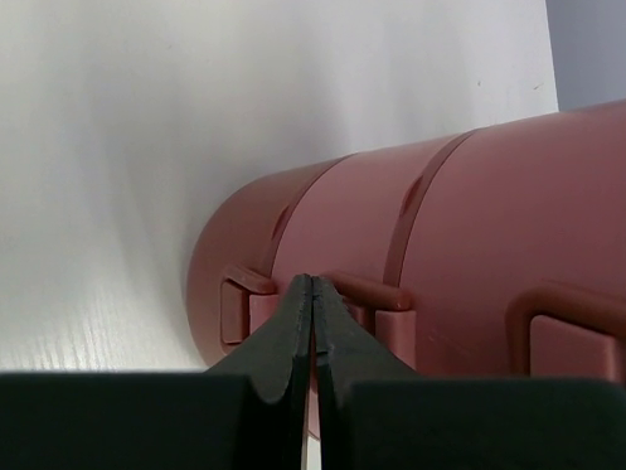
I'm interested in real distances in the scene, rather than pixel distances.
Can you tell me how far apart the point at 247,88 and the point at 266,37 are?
0.125ft

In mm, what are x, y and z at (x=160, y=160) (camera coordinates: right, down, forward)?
(-81, -40, 264)

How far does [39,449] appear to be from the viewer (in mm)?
31

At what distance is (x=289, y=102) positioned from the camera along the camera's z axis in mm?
317

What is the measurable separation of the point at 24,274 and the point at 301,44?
0.704 ft

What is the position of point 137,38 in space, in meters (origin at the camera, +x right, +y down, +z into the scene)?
(-0.092, -0.103, 0.257)

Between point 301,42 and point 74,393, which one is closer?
point 74,393

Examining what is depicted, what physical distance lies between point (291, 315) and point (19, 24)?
0.206 meters

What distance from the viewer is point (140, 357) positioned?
0.840ft

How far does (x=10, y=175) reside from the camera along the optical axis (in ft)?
0.726

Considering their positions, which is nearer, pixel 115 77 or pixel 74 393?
pixel 74 393

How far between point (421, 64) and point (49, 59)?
0.279 m

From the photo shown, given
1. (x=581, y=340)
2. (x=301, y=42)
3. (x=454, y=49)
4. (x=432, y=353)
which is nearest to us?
(x=581, y=340)

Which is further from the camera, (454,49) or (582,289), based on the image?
(454,49)

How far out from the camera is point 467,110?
0.441 meters

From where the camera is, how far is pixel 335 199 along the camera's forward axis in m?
0.178

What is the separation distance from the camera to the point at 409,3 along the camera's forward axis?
15.49 inches

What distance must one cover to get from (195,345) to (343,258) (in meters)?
0.146

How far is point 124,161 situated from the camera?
0.827 feet

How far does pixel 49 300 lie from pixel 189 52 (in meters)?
0.150

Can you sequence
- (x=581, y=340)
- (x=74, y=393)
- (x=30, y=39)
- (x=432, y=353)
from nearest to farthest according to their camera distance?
(x=74, y=393), (x=581, y=340), (x=432, y=353), (x=30, y=39)

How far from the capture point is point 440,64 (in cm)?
41.7

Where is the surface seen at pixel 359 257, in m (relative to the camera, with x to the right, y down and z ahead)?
(0.015, 0.007, 0.154)
